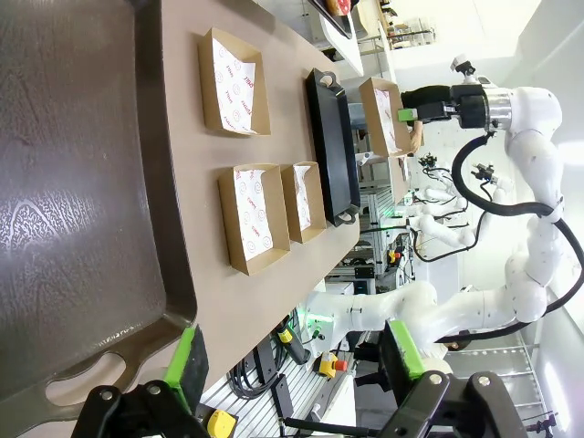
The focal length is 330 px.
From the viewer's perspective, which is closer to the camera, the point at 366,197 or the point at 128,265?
the point at 128,265

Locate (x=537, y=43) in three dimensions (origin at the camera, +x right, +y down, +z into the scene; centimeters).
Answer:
(262.1, -192.7, 242.2)

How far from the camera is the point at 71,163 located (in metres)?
0.23

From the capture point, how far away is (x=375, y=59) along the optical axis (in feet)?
11.94

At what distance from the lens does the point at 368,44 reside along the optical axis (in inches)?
141.55

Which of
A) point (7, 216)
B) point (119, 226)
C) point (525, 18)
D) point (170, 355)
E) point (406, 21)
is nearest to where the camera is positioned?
point (7, 216)

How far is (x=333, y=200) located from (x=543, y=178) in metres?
0.50

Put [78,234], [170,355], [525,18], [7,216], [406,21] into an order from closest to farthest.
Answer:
[7,216], [78,234], [170,355], [525,18], [406,21]

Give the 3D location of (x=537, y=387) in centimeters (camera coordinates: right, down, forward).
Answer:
(321.9, 213.3, 305.3)

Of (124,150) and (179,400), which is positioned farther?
(124,150)

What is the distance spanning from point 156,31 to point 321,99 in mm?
559

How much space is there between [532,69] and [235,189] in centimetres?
398.1

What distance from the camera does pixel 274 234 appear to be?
1.789 feet

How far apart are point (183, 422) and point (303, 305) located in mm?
913

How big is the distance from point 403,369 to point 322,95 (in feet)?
2.64

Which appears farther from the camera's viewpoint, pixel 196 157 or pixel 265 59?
pixel 265 59

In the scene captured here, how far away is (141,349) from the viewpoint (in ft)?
0.90

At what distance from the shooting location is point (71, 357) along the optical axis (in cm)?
21.6

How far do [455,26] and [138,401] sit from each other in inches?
184.17

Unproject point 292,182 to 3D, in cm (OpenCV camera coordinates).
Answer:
(0.2, -7.6, 59.4)

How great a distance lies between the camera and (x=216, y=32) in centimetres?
39.4

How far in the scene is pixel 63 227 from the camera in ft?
0.74

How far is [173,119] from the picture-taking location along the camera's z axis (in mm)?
354
